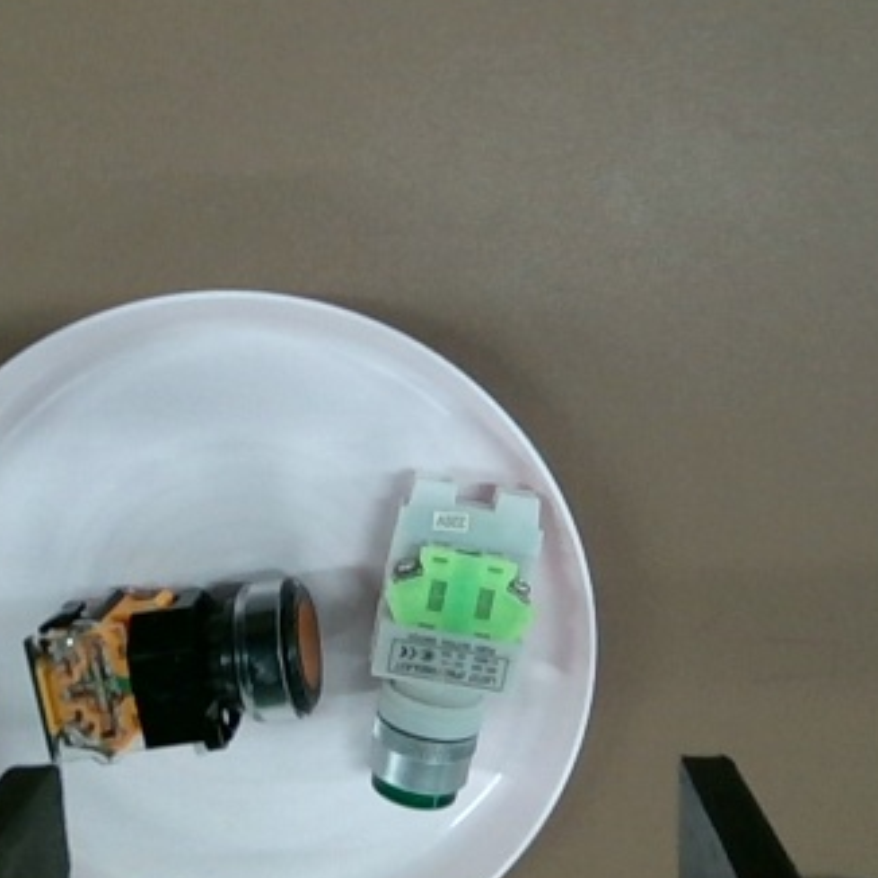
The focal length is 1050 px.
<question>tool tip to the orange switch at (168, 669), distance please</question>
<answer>103 mm</answer>
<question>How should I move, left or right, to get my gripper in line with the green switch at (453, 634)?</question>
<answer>right</answer>
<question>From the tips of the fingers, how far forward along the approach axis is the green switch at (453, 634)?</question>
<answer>91 mm</answer>
